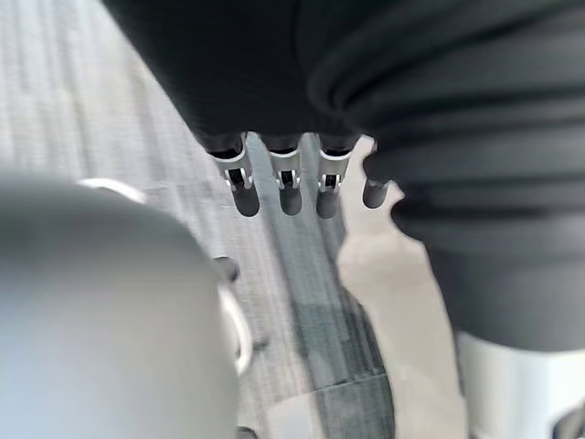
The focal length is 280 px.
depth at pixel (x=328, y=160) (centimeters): 14.4
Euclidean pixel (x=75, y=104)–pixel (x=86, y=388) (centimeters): 58.0
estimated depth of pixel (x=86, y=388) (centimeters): 11.9
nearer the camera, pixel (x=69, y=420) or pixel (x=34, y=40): pixel (x=69, y=420)
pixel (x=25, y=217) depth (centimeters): 12.9
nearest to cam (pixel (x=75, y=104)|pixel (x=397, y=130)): pixel (x=397, y=130)
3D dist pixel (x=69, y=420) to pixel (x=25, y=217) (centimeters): 9.2
